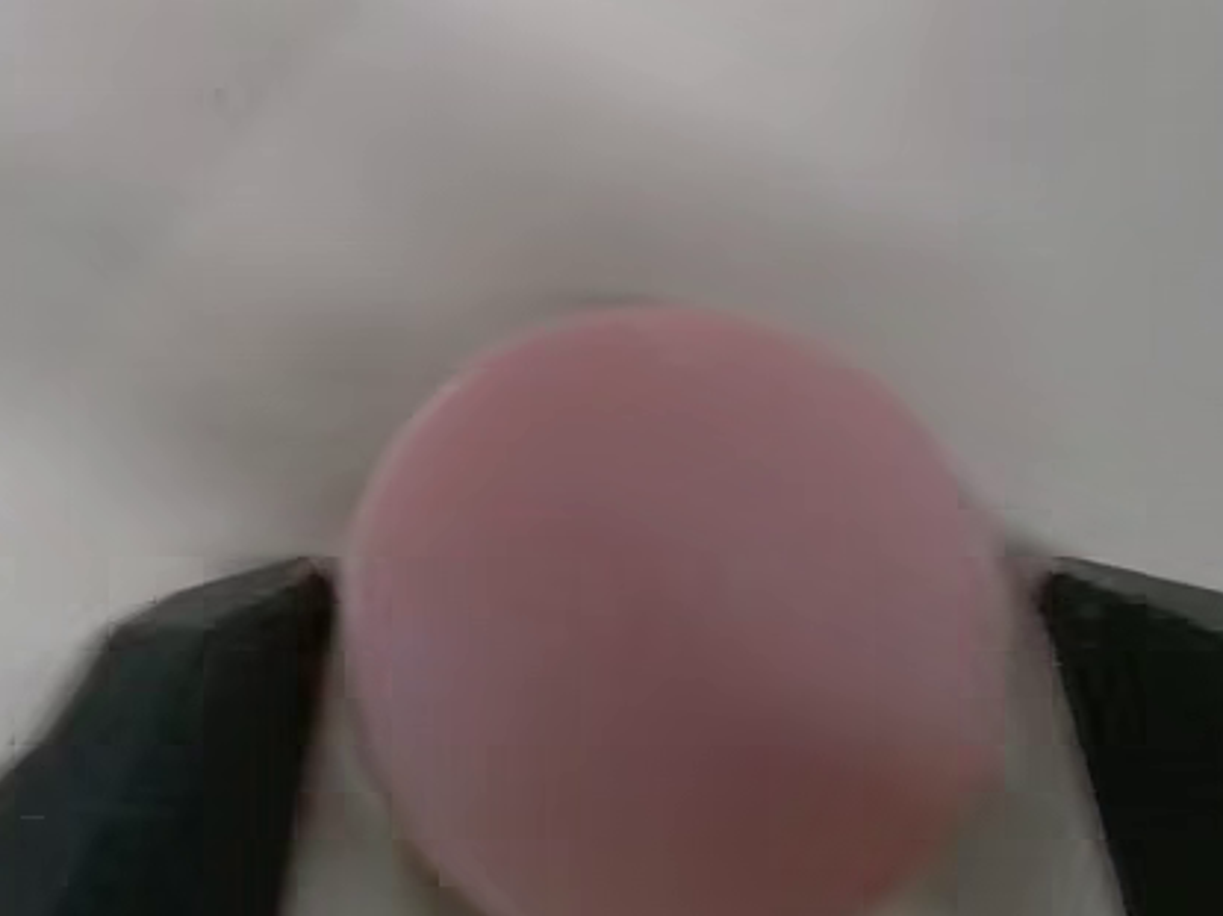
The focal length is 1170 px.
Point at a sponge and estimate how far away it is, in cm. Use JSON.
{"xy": [670, 631], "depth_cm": 8.3}
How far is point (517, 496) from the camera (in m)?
0.085
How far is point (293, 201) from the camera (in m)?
0.116
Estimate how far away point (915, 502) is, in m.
0.088
